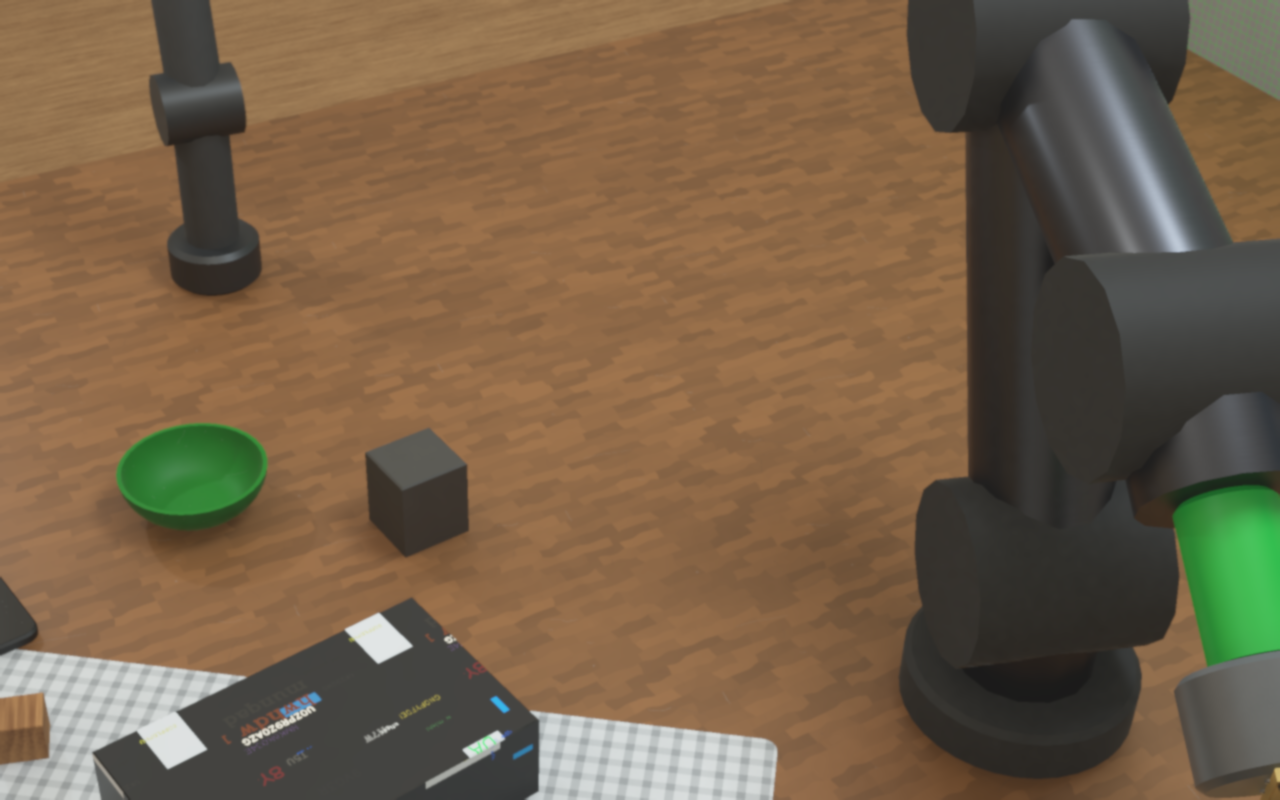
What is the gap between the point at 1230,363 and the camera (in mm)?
844

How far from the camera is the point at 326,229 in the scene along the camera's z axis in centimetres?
154.5

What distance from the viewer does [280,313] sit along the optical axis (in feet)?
4.74

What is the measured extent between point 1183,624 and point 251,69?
2.74 metres

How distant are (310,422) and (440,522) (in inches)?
6.44

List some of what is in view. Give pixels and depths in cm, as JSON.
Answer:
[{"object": "bowl", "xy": [192, 475], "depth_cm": 127.6}]

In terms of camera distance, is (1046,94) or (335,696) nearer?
(1046,94)

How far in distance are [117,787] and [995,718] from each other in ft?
1.57

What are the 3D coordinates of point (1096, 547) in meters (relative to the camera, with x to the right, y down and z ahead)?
(0.246, 0.079, 1.031)

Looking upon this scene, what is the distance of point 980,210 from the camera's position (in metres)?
1.02

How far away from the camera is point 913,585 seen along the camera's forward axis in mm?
1219

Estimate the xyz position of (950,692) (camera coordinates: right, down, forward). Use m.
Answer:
(0.177, 0.167, 1.092)

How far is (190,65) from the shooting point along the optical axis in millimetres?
1367

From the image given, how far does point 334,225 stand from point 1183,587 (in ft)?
2.38

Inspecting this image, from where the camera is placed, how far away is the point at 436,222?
155.9 cm

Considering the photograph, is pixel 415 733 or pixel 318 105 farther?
pixel 318 105

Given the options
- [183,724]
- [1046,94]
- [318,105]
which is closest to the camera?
[1046,94]

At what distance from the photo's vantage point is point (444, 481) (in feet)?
3.96
